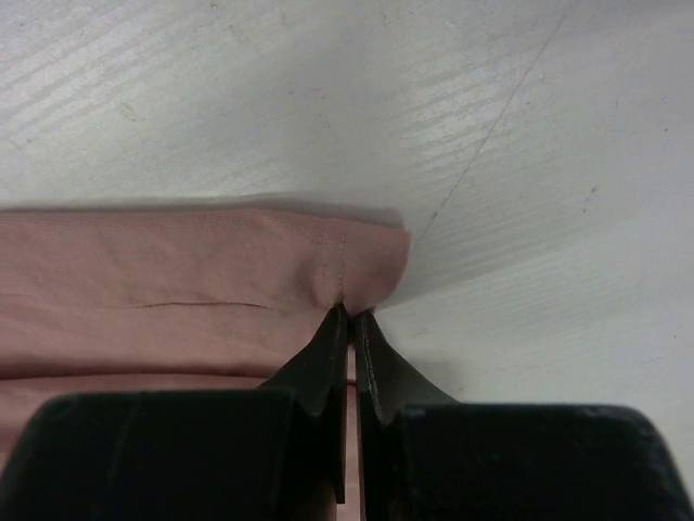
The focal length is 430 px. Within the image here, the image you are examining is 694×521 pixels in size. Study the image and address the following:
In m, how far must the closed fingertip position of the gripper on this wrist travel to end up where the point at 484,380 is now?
0.069

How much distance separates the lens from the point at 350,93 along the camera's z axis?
0.365 feet

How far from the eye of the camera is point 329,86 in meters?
0.110

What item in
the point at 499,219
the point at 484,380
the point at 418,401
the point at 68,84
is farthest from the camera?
the point at 484,380

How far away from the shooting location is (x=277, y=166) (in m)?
0.122

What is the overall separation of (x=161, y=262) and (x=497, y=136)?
0.108 metres

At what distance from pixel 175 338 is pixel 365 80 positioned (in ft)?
0.361

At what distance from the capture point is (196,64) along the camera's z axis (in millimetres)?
106

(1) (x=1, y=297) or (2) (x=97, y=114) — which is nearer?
(2) (x=97, y=114)

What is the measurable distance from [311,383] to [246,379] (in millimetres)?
92

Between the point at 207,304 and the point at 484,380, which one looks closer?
the point at 207,304

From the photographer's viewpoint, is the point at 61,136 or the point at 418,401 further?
the point at 61,136

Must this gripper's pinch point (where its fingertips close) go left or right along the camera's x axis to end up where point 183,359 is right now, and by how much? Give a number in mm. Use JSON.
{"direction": "left", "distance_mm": 64}

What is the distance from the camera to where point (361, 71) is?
0.108 metres

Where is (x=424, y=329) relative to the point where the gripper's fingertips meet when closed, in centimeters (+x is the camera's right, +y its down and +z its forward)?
(2.7, 0.5, 1.1)

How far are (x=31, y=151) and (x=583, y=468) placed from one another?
14.6 centimetres

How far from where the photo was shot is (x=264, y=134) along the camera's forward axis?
4.60 inches

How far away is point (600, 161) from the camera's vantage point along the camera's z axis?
12.3 cm

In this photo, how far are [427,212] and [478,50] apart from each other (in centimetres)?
4.6

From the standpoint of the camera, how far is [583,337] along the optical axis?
0.165 m

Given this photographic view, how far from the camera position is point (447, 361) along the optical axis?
171 millimetres

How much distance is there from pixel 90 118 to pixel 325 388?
96 millimetres

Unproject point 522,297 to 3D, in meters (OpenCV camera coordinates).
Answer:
(0.060, 0.011, 0.152)

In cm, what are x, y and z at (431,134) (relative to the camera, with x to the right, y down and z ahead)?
(2.1, -3.7, 11.8)

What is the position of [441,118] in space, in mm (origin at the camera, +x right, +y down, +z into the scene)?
(23, -40, 116)

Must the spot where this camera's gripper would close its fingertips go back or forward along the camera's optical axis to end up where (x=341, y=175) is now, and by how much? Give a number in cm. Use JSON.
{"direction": "back", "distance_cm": 2.5}

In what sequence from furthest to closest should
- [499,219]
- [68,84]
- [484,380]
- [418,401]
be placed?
[484,380] → [499,219] → [68,84] → [418,401]
